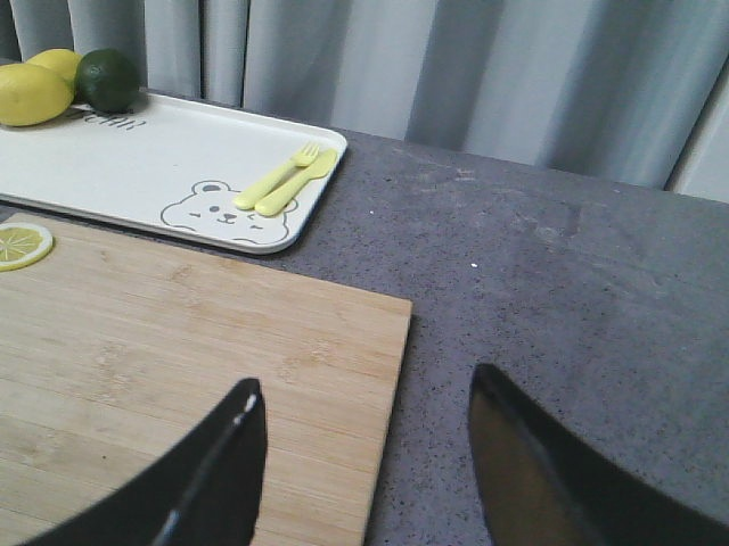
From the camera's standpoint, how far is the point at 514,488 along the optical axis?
86 mm

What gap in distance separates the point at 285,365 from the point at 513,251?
27.1 cm

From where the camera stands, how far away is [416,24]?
2.138 ft

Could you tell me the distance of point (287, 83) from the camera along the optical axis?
73.9cm

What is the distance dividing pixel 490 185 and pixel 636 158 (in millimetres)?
217

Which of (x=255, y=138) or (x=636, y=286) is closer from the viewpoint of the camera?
(x=636, y=286)

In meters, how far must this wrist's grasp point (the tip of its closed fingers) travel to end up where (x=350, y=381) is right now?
0.24

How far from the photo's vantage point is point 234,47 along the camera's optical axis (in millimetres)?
701

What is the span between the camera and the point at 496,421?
93 millimetres

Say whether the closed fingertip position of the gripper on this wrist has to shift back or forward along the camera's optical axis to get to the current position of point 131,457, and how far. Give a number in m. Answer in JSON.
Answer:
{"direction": "forward", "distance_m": 0.174}

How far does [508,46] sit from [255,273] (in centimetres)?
44.5

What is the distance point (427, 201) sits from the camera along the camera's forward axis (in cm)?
58.8

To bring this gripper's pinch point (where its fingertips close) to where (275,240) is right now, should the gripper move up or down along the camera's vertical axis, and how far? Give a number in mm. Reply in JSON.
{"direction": "up", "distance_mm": 49}

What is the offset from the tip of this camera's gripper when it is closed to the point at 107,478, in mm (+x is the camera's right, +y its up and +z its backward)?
(-128, -76, -164)

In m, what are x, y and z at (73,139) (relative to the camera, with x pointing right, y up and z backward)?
(-0.299, 0.126, -0.589)

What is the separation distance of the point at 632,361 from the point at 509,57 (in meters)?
0.41

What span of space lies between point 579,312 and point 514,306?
2.16 inches

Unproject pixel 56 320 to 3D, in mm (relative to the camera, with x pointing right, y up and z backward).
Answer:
(-195, -38, -362)

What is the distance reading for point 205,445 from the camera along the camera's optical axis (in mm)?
85

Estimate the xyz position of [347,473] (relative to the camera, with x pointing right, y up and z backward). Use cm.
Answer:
(-0.7, -11.3, -29.7)

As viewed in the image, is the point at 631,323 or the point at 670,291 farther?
the point at 670,291

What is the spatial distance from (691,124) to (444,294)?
0.43 meters

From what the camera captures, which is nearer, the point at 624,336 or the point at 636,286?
the point at 624,336

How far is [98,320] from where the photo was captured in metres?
0.37

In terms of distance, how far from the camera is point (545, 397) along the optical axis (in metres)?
0.38

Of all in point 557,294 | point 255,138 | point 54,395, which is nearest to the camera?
point 54,395

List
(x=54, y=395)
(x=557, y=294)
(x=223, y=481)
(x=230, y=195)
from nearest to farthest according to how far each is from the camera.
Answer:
(x=223, y=481), (x=54, y=395), (x=557, y=294), (x=230, y=195)
